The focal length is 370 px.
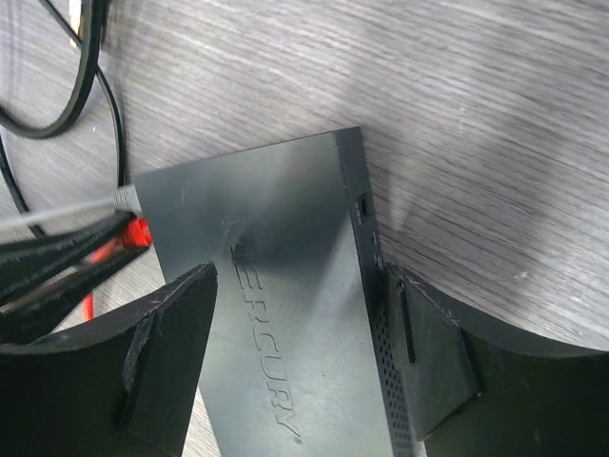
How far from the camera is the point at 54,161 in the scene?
0.228 metres

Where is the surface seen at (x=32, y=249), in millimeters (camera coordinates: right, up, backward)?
(-115, -9, -155)

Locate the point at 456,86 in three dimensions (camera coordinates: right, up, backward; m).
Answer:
(0.050, 0.047, -0.122)

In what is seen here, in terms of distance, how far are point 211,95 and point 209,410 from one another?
154 mm

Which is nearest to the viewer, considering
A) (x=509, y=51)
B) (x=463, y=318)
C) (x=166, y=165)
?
(x=463, y=318)

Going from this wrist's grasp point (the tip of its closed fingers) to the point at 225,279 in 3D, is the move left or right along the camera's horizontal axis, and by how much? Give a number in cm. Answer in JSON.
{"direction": "left", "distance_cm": 3.1}

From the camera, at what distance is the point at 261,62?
0.150 metres

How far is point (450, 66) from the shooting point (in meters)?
0.121

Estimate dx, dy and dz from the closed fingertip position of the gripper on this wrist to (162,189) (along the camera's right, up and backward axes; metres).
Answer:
(-0.058, 0.034, -0.009)

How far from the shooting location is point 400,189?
0.462 ft

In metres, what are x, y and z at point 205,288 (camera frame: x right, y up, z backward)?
(-0.036, -0.021, -0.132)

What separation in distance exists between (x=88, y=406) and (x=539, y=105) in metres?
0.139

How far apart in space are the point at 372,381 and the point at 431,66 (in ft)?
0.378

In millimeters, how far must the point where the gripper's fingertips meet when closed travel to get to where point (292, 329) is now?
23

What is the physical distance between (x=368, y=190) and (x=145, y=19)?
0.130 metres

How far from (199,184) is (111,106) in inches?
3.29

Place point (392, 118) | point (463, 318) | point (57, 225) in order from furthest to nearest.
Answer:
1. point (57, 225)
2. point (392, 118)
3. point (463, 318)

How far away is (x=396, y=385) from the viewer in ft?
0.502

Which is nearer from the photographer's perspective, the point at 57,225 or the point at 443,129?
the point at 443,129

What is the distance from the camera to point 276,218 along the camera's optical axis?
13.7 cm

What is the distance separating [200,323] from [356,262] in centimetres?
5.7

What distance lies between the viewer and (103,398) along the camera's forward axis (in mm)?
68

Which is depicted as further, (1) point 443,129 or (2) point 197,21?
(2) point 197,21

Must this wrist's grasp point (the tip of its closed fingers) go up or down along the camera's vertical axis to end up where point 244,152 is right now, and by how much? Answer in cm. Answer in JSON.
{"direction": "up", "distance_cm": 4.6}

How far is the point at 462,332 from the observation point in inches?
3.15

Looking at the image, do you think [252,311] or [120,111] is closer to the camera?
[252,311]

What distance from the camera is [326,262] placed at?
134 mm
